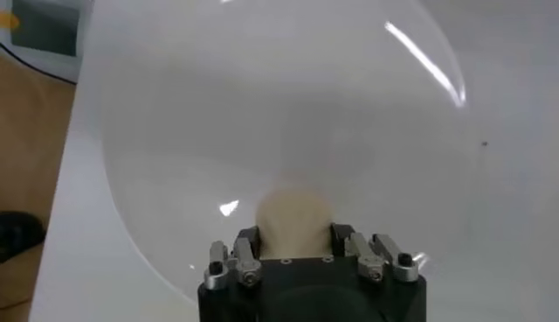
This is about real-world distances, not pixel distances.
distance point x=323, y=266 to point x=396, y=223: 14 cm
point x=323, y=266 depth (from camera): 15 cm
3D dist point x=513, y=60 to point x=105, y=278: 44 cm
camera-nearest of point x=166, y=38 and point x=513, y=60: Point x=166, y=38
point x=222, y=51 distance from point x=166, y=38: 5 cm
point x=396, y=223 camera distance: 27 cm
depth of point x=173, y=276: 25 cm
